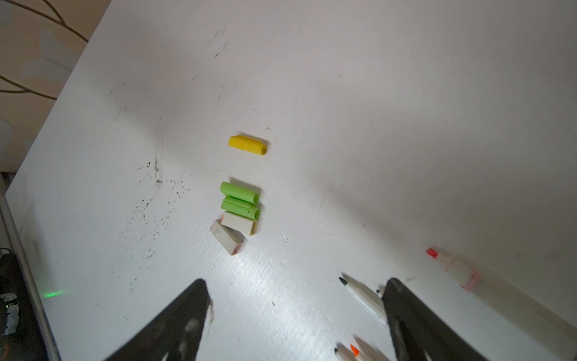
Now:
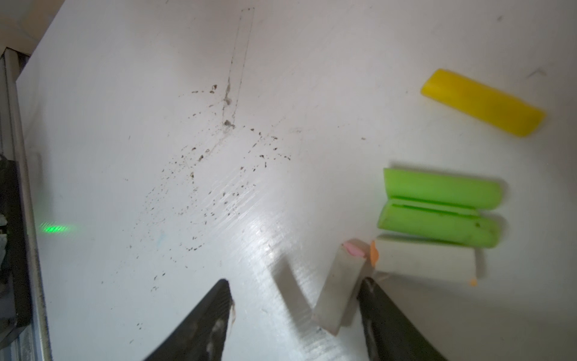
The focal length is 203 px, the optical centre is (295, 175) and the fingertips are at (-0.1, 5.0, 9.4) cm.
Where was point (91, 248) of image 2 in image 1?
[86, 286]
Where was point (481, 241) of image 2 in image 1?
[254, 217]
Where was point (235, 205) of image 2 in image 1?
[168, 222]
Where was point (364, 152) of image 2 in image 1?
[218, 176]
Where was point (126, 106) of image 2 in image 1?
[97, 187]
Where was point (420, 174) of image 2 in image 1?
[234, 183]
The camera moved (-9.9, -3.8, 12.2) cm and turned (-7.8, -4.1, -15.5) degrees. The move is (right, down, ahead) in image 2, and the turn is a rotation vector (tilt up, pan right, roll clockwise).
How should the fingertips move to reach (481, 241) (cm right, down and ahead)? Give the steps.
Same point in image 1: (254, 217)
Lens distortion: small
Without the rotation = (254, 217) rotated by (7.8, 4.1, 15.5) degrees = (264, 179)
Shift in x = 264 - 481 = -217 px
Pixels from centre = 264 - 295 = -31 px
Depth = (focal length * move right - pixels from centre * move ahead) / shift = (203 * (-9.9) - (-31) * 12.2) / (-217) = (-2009.7 - (-378.2)) / (-217) = -1631.5 / (-217) = 7.5 cm
Right of the camera = (x - centre x) * depth / focal length = (481 - 295) * 7.5 / 203 = 6.9 cm
Down from the camera = (y - centre y) * depth / focal length = (241 - 175) * 7.5 / 203 = 2.4 cm
From the fingertips = (right, down, depth) - fingertips = (6.9, 2.4, 7.5) - (-0.1, 5.0, 9.4) = (7.0, -2.6, -1.9) cm
If I closed now, would that point be between the fingertips? no
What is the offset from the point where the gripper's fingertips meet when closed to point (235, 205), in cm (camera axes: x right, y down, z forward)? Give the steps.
Same point in image 1: (168, 222)
Lens distortion: small
Without the rotation = (168, 222) rotated by (7.8, 4.1, 15.5) degrees = (185, 161)
Shift in x = 185 - 235 = -50 px
Pixels from centre = 185 - 295 = -110 px
Depth = (focal length * move right - pixels from centre * move ahead) / shift = (203 * (-9.9) - (-110) * 12.2) / (-50) = (-2009.7 - (-1342)) / (-50) = -667.7 / (-50) = 13.4 cm
Right of the camera = (x - centre x) * depth / focal length = (235 - 295) * 13.4 / 203 = -4.0 cm
Down from the camera = (y - centre y) * depth / focal length = (205 - 175) * 13.4 / 203 = 2.0 cm
From the fingertips = (right, down, depth) - fingertips = (-4.0, 2.0, 13.4) - (-0.1, 5.0, 9.4) = (-3.9, -3.0, 4.0) cm
If I closed now, would that point be between the fingertips? no
